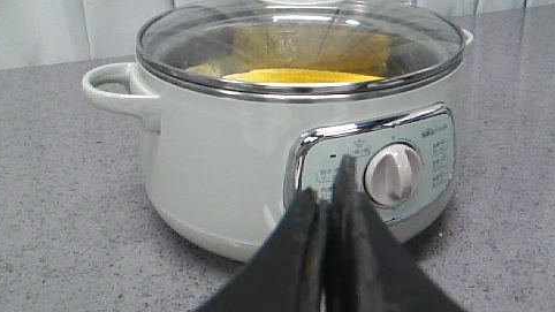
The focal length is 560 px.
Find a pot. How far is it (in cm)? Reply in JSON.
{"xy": [263, 115], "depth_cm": 32.1}
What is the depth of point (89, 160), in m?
0.52
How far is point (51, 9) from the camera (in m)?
0.73
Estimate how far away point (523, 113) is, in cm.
63.2
